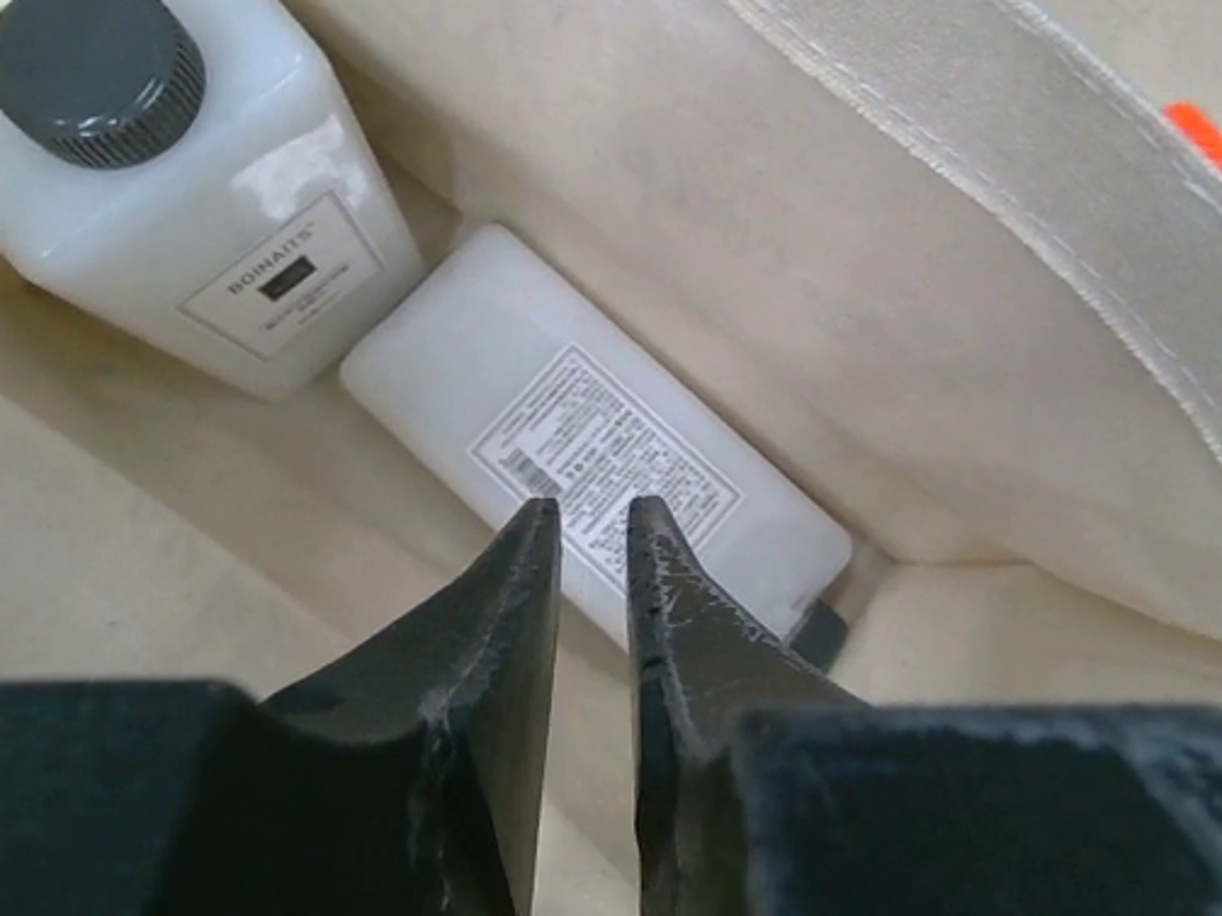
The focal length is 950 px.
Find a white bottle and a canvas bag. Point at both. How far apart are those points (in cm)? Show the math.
White bottle: at (156, 146), depth ≈ 18.3 cm
Canvas bag: at (647, 30), depth ≈ 15.3 cm
Gap in the image plane ≈ 9.6 cm
Depth gap = 18.3 - 15.3 = 3.0 cm
Distance = √(gap in the image plane² + depth gap²) = √(9.6² + 3.0²) = 10.1 cm
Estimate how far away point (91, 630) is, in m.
0.148
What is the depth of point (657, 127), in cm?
17.0
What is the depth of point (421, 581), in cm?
31.4
